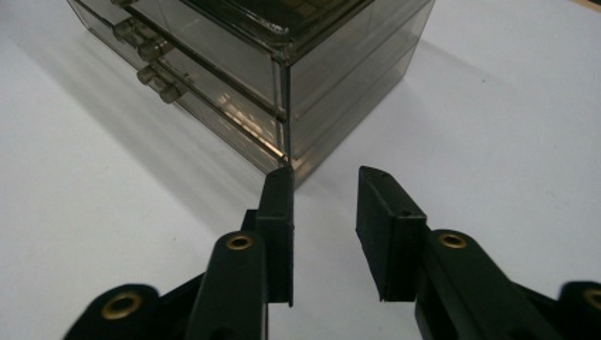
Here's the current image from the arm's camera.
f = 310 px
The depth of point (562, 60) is 25.2 cm.
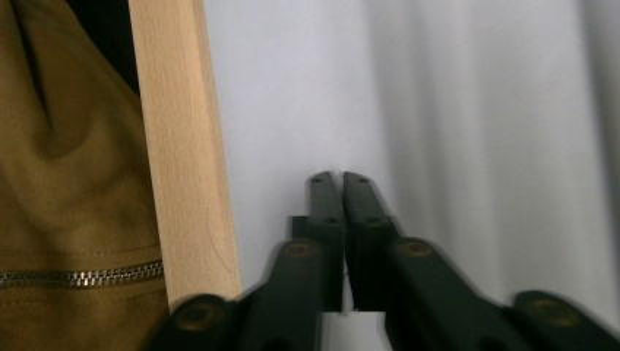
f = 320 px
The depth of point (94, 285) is 13.5 cm.
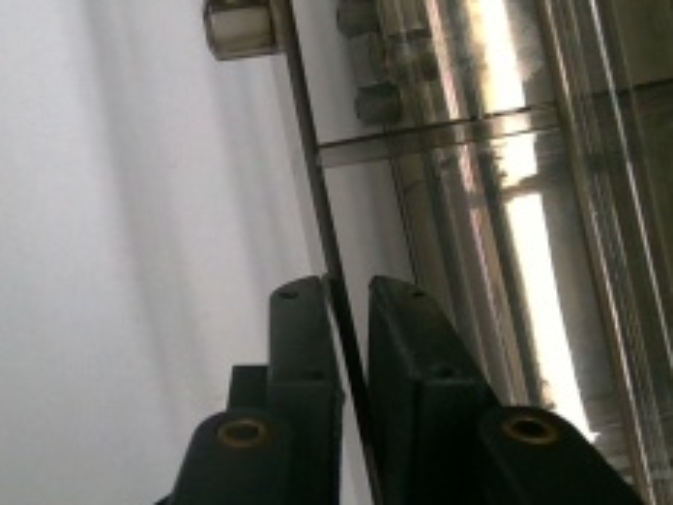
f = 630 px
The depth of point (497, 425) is 7.1 cm.
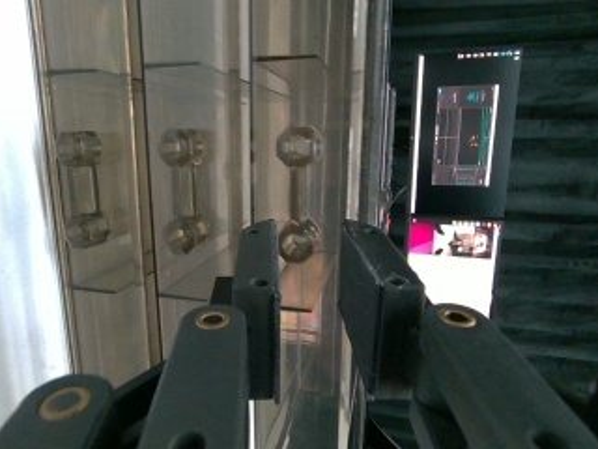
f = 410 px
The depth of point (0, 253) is 11.5 cm.
